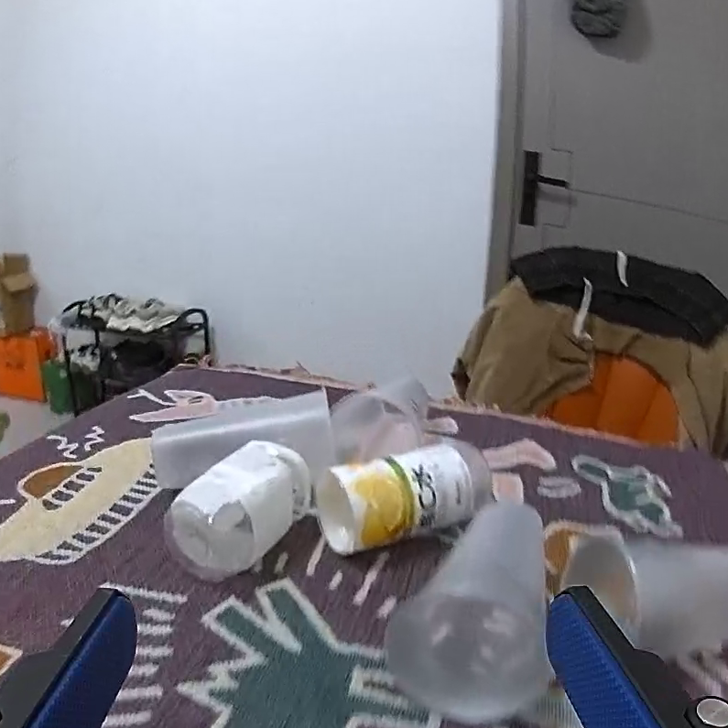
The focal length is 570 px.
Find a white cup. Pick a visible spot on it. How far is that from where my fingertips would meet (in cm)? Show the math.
Where the fingertips would meet: pixel (343, 595), depth ≈ 12.9 cm
White cup: pixel (240, 512), depth ≈ 35.9 cm
Ahead = object depth - fingertip depth = 35.9 - 12.9 = 23.0 cm
Right of the fingertips ≈ -6.5 cm
Down from the fingertips ≈ 1.0 cm
Distance = √(ahead² + right² + down²) = √(23.0² + (-6.5)² + 1.0²) = 23.9 cm
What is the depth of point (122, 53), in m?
1.745
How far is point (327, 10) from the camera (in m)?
1.480
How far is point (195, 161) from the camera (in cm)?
186.3
